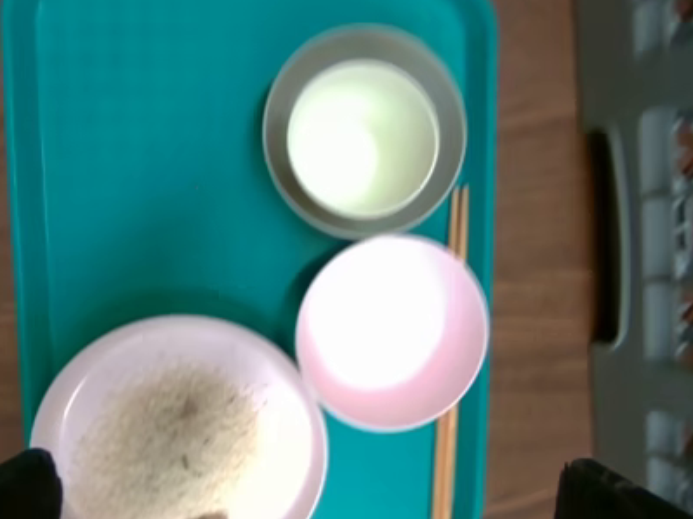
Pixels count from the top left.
<question>From the camera's view, to reach the bowl @ (391, 337), which way must the teal tray @ (160, 233) travel horizontally? Format: JSON</question>
<answer>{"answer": "right"}</answer>
<question>Quick one: in the image, is the teal tray @ (160, 233) down or up from the bowl @ (391, 337)? Format: JSON</question>
<answer>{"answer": "up"}</answer>
